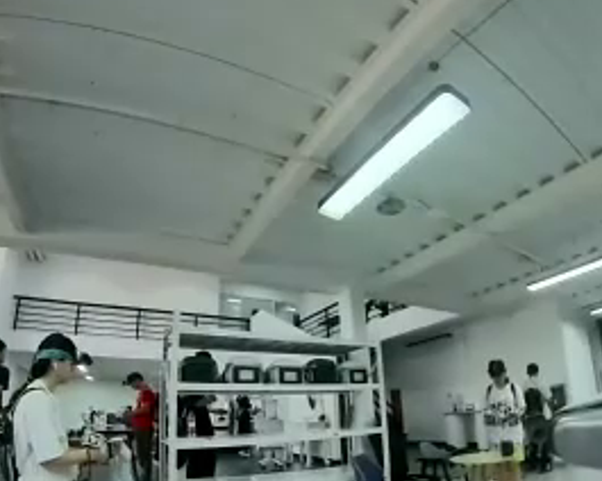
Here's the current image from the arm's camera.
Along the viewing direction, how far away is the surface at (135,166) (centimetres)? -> 240.2 centimetres
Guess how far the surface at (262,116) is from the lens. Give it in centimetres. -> 211.6 centimetres
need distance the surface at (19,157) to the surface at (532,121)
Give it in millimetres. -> 3504 millimetres
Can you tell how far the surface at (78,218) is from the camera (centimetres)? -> 285.8 centimetres
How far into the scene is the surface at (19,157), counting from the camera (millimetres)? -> 2119 millimetres
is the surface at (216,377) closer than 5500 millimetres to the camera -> Yes
